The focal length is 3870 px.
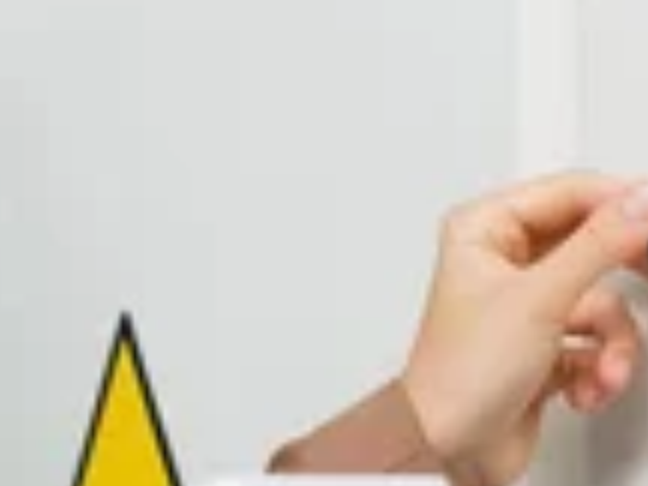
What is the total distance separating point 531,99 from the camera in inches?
61.4

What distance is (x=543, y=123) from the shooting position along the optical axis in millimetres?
1555

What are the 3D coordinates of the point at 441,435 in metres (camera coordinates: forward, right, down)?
(1.47, 0.04, 0.07)

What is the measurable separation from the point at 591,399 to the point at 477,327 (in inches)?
2.5

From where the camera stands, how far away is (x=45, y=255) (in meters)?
1.82

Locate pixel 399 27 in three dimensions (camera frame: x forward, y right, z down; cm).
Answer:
(162, 3, -9)

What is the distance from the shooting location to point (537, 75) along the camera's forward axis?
1559mm

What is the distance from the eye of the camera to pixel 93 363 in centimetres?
179

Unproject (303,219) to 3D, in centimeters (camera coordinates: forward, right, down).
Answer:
(167, -1, -1)

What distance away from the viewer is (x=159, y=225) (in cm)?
175

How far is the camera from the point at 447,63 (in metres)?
1.60

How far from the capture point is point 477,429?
58.1 inches

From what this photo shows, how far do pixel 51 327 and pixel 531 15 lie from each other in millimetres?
359

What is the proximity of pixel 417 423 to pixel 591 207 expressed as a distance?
0.34ft

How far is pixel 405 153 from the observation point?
162cm

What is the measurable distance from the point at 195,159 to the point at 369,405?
259 mm
